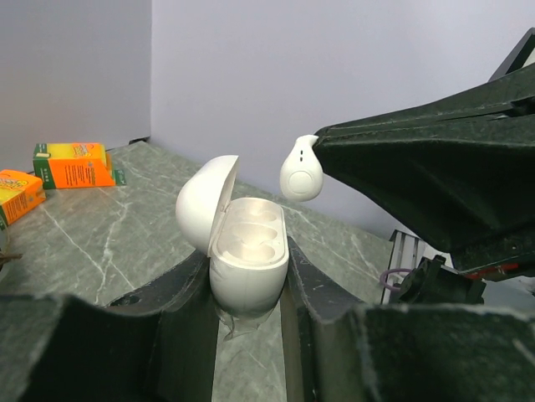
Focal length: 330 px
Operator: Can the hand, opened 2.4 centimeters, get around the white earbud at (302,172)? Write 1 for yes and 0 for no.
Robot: 1
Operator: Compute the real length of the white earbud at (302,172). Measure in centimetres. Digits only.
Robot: 2.4
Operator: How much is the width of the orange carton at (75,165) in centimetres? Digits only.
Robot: 9.1
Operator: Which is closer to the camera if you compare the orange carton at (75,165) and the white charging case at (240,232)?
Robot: white charging case
